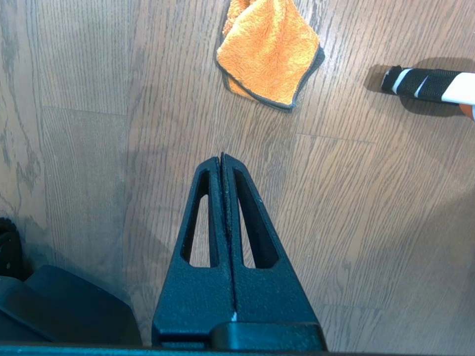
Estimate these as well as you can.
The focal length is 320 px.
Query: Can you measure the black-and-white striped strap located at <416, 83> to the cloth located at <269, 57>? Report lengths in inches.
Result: ~6.8 inches
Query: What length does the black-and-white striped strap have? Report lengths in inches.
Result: ~3.0 inches
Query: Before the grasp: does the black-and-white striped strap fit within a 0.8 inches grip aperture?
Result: no
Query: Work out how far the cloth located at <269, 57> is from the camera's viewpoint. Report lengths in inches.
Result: ~15.7 inches
